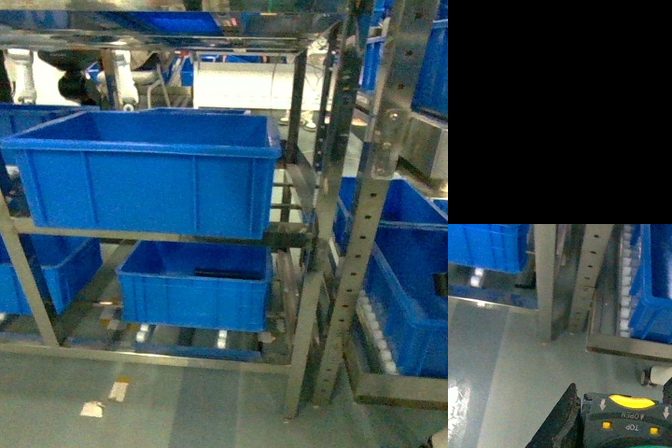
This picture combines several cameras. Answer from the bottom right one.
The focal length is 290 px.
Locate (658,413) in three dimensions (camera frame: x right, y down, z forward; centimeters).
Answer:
(2.8, 2.2, 7.9)

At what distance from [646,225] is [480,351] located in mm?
649

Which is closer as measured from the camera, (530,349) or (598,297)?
(598,297)

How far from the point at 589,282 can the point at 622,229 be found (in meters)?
0.301

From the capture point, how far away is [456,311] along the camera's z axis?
103.2 cm

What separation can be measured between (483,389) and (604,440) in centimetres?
89.3

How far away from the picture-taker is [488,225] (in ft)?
2.224

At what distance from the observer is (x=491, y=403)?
911mm

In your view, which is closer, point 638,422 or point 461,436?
point 638,422

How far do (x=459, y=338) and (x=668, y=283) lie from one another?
2.260 feet

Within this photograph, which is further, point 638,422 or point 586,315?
point 586,315

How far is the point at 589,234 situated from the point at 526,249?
0.311m

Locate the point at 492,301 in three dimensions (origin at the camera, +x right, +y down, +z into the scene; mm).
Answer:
(-175, -92, 777)

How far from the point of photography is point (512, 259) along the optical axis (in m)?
0.765

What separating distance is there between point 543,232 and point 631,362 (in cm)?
64.2

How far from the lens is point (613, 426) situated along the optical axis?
8.0 cm

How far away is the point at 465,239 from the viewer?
727mm

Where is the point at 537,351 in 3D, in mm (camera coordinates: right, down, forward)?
(-72, 53, 980)

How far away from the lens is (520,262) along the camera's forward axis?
0.785 meters

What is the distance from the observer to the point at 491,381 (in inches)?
36.89

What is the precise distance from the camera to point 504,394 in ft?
3.023

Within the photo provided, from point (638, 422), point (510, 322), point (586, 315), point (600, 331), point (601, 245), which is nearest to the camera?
point (638, 422)

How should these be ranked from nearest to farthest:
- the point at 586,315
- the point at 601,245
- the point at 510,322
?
1. the point at 601,245
2. the point at 586,315
3. the point at 510,322
